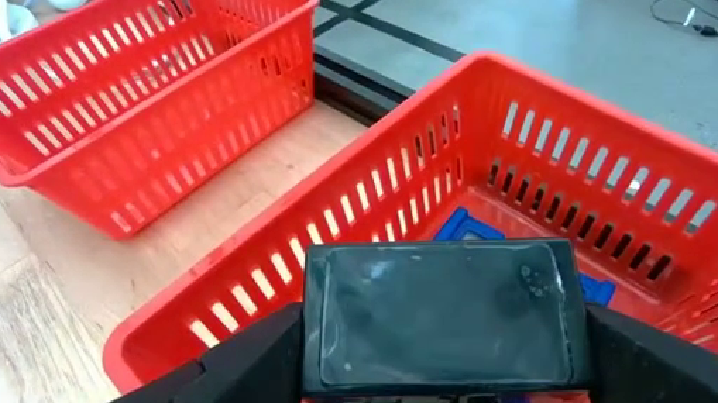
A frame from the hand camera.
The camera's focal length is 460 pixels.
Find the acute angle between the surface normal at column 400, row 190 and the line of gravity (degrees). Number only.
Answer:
79
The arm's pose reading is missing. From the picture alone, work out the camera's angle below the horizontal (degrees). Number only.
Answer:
47
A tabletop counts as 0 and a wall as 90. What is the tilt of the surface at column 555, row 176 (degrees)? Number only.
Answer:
77
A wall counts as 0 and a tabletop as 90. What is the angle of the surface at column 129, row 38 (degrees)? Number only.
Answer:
14
